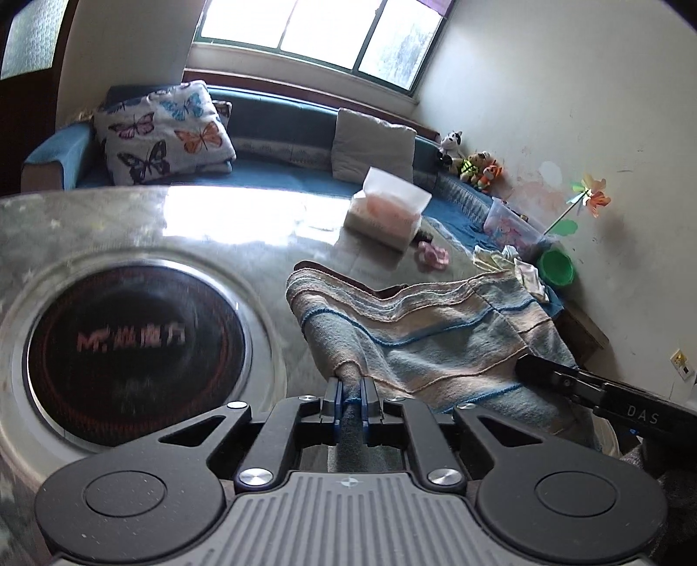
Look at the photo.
The surface at 509,264 has a depth from the camera of 1.50 m.
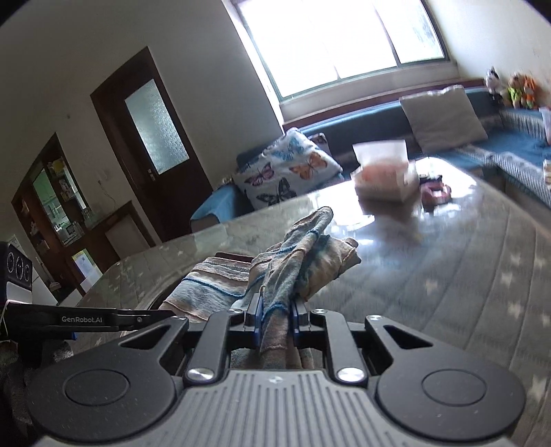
The surface at 232,86 has a depth from the camera of 1.78 m.
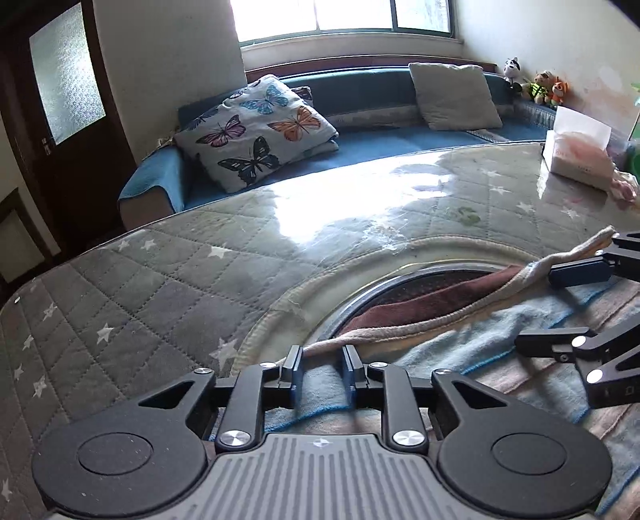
The surface at 103,394 has a depth from the camera of 0.17 m.
